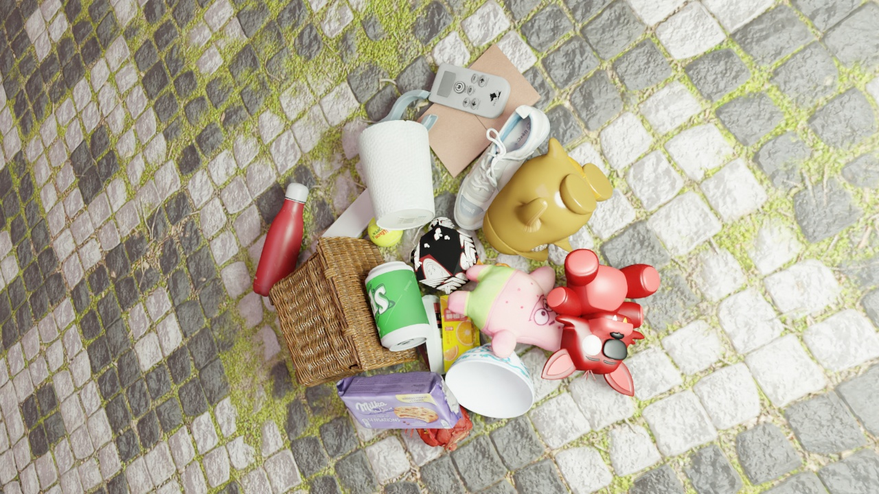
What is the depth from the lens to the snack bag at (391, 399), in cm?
103.7
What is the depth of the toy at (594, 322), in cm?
94.5
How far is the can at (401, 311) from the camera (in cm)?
108.9
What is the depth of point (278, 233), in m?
1.256
